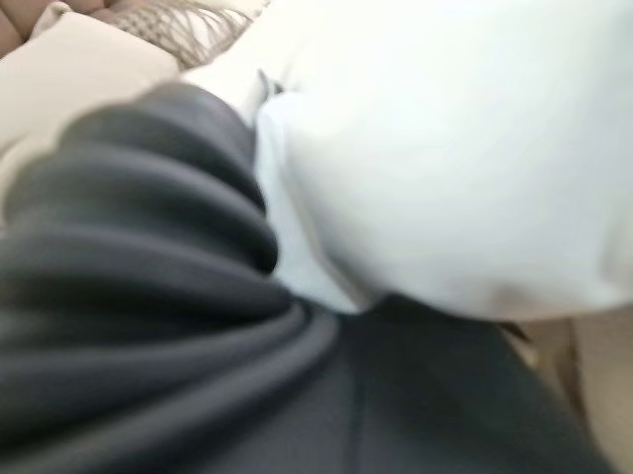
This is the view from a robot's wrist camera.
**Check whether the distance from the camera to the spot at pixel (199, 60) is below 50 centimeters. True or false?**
false

